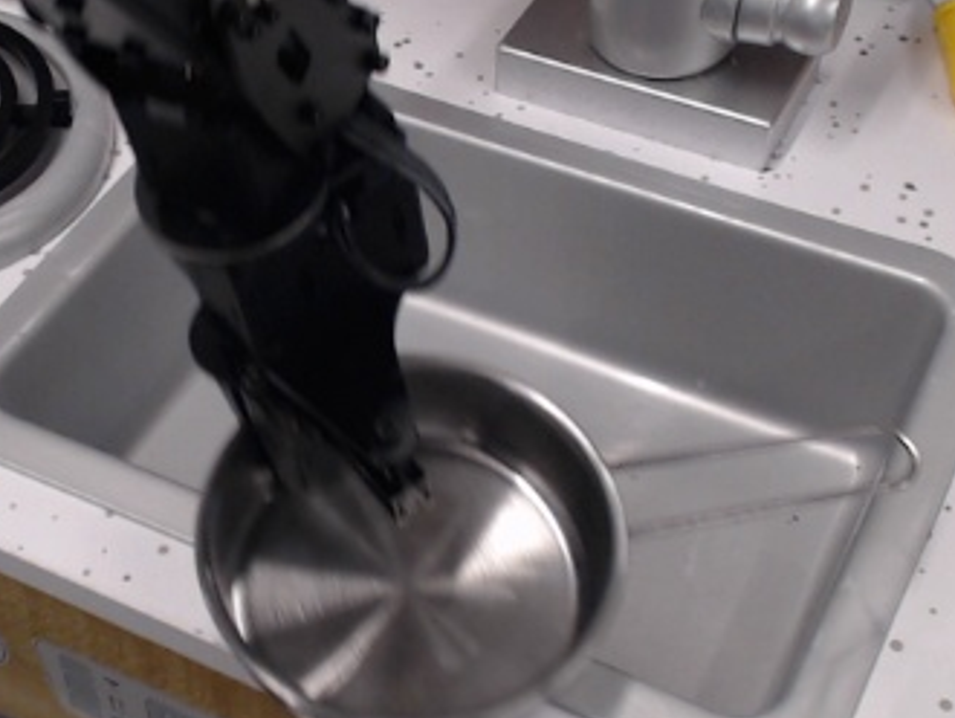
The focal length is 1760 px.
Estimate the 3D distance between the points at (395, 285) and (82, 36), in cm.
9.8
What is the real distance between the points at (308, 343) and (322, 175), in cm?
4.7
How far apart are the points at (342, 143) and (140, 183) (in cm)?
4.2
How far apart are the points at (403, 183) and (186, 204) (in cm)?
4.8
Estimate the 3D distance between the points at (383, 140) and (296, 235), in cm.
2.9
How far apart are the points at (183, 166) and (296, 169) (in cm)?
2.5
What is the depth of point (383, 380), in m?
0.378
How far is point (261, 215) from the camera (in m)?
0.345
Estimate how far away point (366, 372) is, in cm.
38.0
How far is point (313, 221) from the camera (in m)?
0.361
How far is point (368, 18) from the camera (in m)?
0.343
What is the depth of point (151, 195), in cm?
35.5
